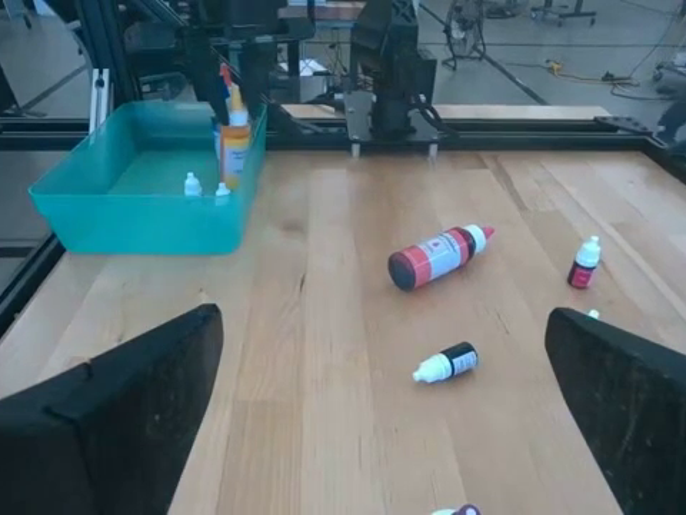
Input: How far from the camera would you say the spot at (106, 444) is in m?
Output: Approximately 0.06 metres
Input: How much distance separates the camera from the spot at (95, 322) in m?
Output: Approximately 0.37 metres
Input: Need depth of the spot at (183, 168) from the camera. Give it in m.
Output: Approximately 0.58 metres
